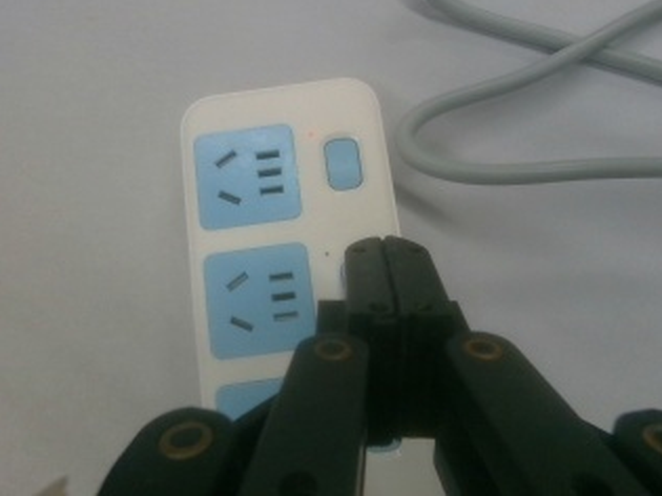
Q: Please determine how far apart the blue switch at pixel (345, 162) and the power strip at pixel (249, 234) are. (in inches)
A: 1.6
Q: Ignore everything else; how wide is the blue switch (inches)?
A: 0.5
Q: How long is the blue switch please (inches)?
A: 0.7
